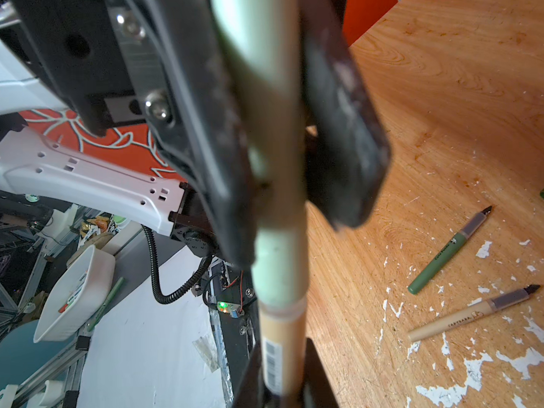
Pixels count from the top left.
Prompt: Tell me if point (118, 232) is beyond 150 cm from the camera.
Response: no

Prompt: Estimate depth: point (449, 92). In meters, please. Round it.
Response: 0.37 m

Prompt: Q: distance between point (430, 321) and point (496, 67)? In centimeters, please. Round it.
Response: 34 cm

